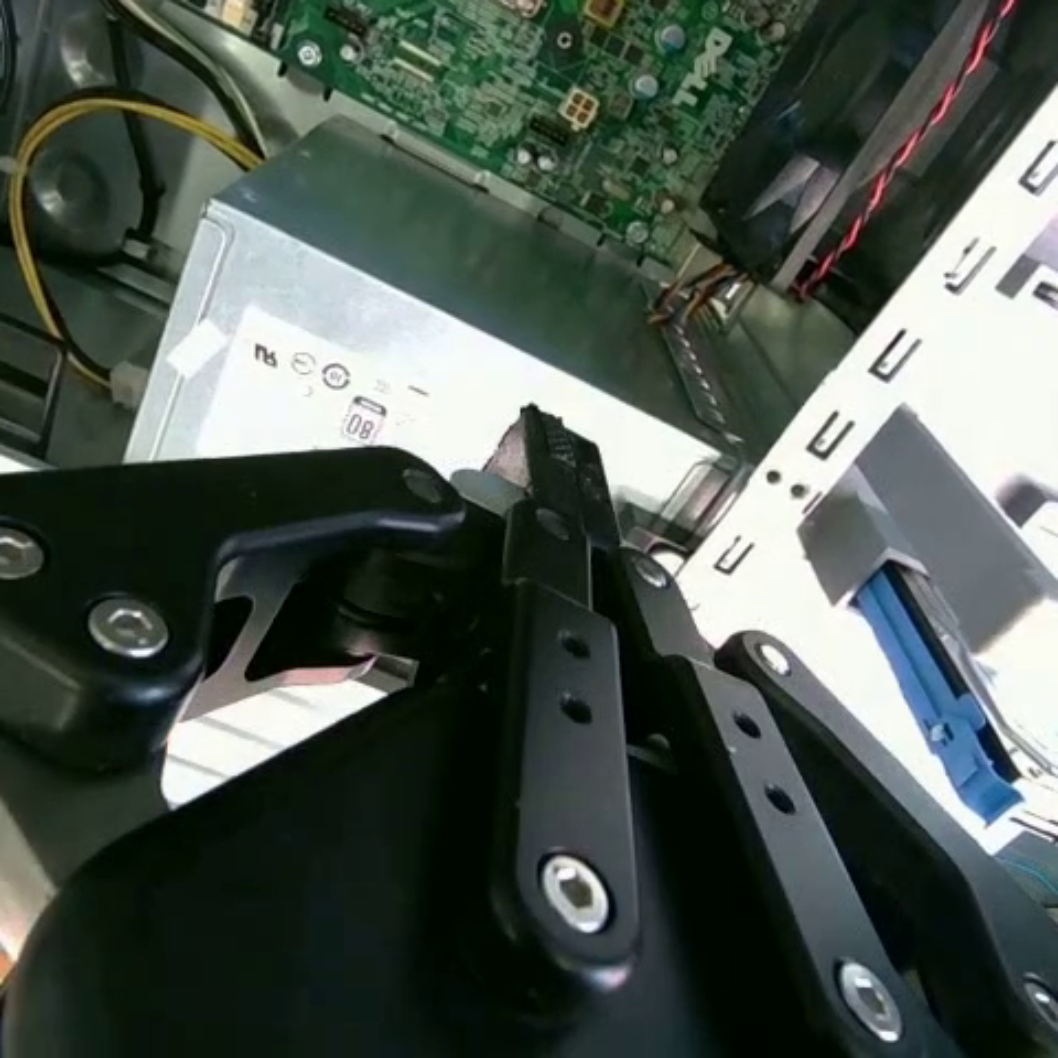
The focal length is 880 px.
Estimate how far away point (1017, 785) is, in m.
0.275
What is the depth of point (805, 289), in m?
0.198
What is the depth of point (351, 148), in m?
0.289
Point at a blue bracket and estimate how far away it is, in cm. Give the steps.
Location: (953, 721)
Edge pixels: (911, 711), (957, 686)
Span in the image = √((957 − 911)² + (711 − 686)²) = 52 px
Physical span ≈ 1.8 cm
Distance = focal length × physical span / span in the image = 880 × 1.8 / 52 = 30.5 cm
